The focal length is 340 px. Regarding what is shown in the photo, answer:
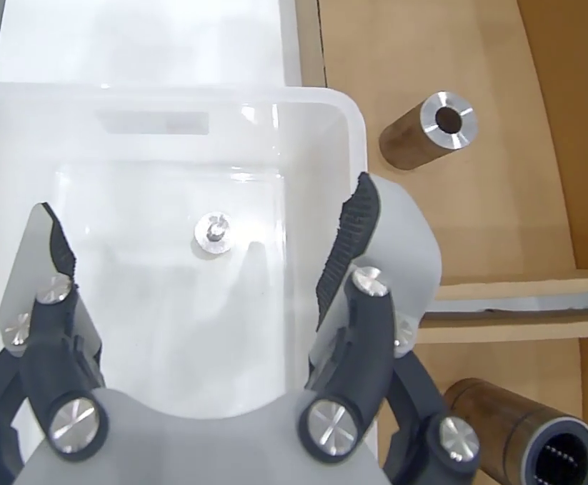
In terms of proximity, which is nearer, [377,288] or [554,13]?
[377,288]

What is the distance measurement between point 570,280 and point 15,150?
1.118 feet

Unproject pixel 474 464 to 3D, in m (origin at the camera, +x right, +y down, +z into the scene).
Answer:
(0.036, 0.045, 0.081)

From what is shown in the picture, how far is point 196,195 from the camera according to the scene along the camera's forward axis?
237 mm

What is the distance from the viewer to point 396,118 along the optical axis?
271 mm

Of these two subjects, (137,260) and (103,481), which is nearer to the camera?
(103,481)

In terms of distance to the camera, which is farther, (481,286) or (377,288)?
(481,286)

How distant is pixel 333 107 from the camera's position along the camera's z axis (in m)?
0.163

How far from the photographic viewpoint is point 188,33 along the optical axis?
0.241 metres

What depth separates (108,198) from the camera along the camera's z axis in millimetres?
222

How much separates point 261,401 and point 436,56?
0.293 m

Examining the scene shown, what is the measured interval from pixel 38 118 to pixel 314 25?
0.570 feet

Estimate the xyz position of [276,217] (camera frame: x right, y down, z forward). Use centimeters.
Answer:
(-1.4, -1.8, 24.8)

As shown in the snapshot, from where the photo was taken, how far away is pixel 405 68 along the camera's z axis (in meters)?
0.275

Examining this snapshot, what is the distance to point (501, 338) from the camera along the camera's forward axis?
0.209m

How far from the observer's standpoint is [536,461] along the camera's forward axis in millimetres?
223

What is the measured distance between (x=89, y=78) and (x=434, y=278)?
26.3 centimetres

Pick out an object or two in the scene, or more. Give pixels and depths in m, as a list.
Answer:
- bearings (525,447): 0.201 m
- bushing (431,132): 0.218 m
